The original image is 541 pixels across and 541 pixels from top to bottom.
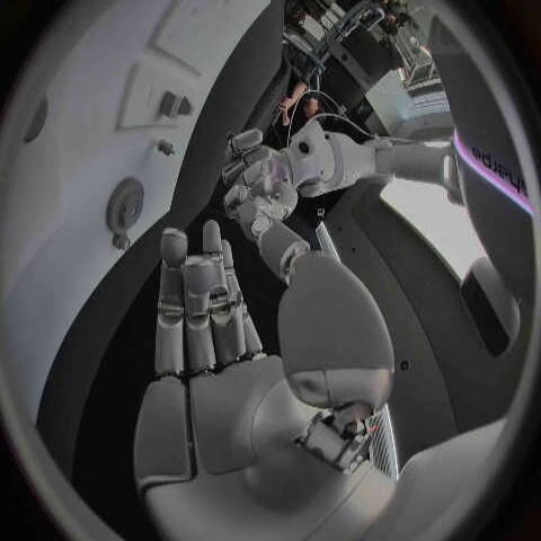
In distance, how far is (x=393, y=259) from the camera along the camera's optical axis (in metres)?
1.334

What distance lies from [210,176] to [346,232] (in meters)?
2.175

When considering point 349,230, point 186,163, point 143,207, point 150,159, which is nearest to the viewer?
point 150,159

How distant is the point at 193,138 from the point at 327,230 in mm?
2634

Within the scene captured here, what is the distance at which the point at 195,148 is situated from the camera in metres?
0.269

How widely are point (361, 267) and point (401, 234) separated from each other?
0.608 meters

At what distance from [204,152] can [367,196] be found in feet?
7.752

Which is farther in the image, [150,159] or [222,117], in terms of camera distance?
[222,117]

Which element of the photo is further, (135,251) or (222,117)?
(222,117)

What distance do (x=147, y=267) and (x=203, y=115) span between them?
0.310 m

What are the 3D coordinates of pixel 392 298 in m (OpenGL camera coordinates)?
(1.313, -0.237, -1.242)

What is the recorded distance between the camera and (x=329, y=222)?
2.531 m

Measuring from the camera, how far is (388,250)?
1.423 meters

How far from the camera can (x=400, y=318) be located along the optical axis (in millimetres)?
1110

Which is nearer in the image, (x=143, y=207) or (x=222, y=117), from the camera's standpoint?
(x=143, y=207)

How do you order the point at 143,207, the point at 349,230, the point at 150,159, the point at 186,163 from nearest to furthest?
the point at 150,159 → the point at 143,207 → the point at 186,163 → the point at 349,230

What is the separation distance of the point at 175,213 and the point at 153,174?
7.81 inches

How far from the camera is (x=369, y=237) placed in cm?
171.6

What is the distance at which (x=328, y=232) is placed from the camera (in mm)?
2496

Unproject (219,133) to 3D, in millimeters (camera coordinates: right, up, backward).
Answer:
(-133, 306, -346)

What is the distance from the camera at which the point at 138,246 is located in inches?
8.90

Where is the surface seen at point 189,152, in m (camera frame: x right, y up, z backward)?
(-0.160, 0.196, -0.256)

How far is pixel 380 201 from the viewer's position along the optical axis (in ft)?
5.388
